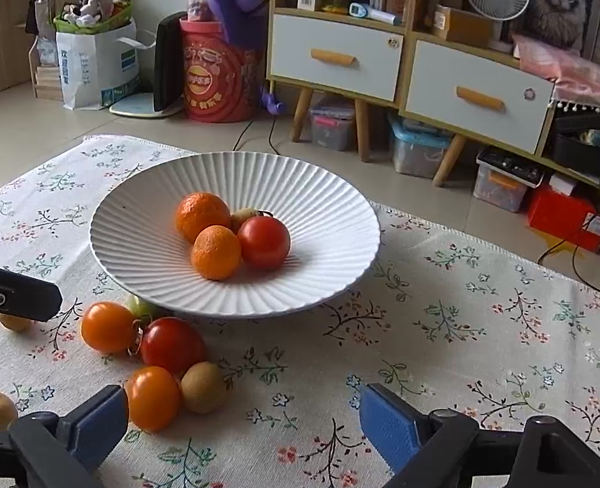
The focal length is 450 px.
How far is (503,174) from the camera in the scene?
1.110 meters

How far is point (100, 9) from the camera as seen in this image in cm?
133.8

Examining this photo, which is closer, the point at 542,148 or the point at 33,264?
the point at 33,264

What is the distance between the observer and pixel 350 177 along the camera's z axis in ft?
3.927

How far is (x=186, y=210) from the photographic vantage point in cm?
32.0

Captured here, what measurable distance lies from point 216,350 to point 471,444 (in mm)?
209

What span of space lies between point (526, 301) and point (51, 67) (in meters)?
1.820

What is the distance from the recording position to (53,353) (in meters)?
0.251

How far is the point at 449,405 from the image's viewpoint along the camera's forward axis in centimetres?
25.4

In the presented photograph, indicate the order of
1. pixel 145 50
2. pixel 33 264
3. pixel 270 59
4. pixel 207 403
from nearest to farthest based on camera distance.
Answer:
1. pixel 207 403
2. pixel 33 264
3. pixel 270 59
4. pixel 145 50

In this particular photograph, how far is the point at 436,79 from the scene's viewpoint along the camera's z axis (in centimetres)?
104.0

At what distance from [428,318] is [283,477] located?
16.4 centimetres

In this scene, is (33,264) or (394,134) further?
(394,134)

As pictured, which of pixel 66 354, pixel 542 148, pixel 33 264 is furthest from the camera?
pixel 542 148

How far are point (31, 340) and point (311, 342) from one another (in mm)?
187

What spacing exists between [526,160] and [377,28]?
50.8 cm

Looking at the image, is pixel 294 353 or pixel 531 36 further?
pixel 531 36

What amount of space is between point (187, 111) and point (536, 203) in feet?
3.638

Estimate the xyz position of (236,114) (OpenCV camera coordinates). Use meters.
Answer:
(-0.197, -0.422, 1.418)

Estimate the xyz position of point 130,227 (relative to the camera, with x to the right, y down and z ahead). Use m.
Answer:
(-0.125, -0.014, 0.320)

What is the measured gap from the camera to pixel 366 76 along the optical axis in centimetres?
111.4

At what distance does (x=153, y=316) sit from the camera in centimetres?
26.2

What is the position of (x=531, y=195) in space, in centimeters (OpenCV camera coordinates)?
(65.3, -14.7, 114.5)
